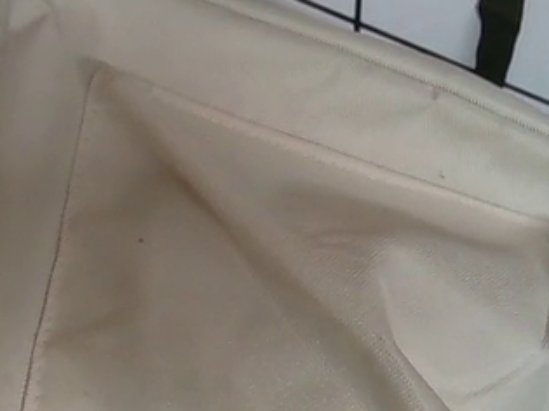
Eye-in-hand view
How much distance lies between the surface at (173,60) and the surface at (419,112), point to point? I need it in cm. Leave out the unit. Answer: 10.4
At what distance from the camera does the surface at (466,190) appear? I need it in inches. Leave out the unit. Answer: 11.6
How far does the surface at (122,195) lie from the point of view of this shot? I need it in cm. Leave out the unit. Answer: 21.7
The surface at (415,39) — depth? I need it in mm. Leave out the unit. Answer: 423
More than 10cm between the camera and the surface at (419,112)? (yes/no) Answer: Yes
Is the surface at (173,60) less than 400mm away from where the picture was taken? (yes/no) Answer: Yes
